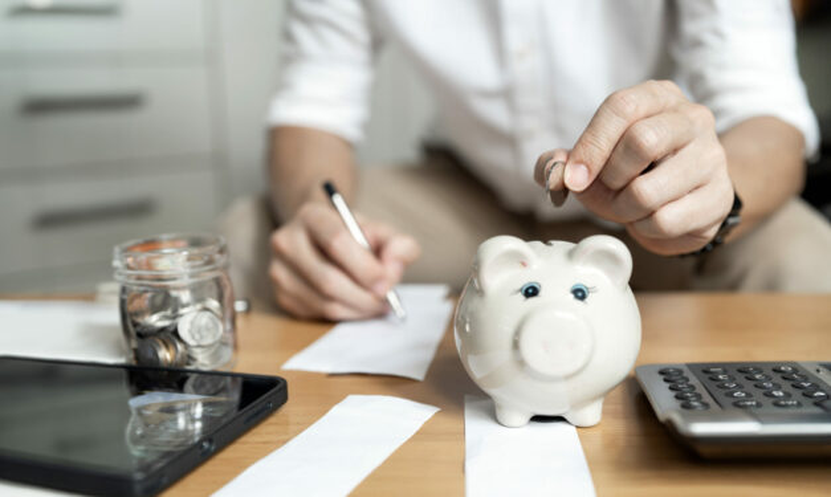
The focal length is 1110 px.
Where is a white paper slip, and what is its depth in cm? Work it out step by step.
Location: (383, 339)
Opposite edges: (284, 369), (452, 310)
Span in the image = sqrt((452 - 284)^2 + (369 - 310)^2) = 178 px
Actual span ≈ 12.0 cm
Distance from the camera = focal length * actual span / span in the image = 1110 * 12.0 / 178 = 74.8 cm
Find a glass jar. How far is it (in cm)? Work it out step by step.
Location: (176, 301)
Opposite edges: (153, 237), (203, 369)
Span in the image = sqrt((203 - 153)^2 + (369 - 237)^2) = 141 px
Actual span ≈ 8.8 cm
Distance from the camera = focal length * actual span / span in the image = 1110 * 8.8 / 141 = 69.3 cm
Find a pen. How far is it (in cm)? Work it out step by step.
Location: (359, 240)
Opposite edges: (326, 182), (403, 318)
Span in the image = sqrt((403 - 326)^2 + (318 - 182)^2) = 156 px
Actual span ≈ 11.6 cm
Distance from the camera = focal length * actual span / span in the image = 1110 * 11.6 / 156 = 82.5 cm
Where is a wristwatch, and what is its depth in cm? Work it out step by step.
Location: (721, 228)
Opposite edges: (688, 256), (741, 200)
Span in the image = sqrt((741 - 688)^2 + (256 - 200)^2) = 77 px
Actual span ≈ 5.1 cm
Distance from the camera = focal length * actual span / span in the image = 1110 * 5.1 / 77 = 73.5 cm
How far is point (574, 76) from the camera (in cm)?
100.9
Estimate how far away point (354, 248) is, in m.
0.794
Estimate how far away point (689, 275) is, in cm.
101.9
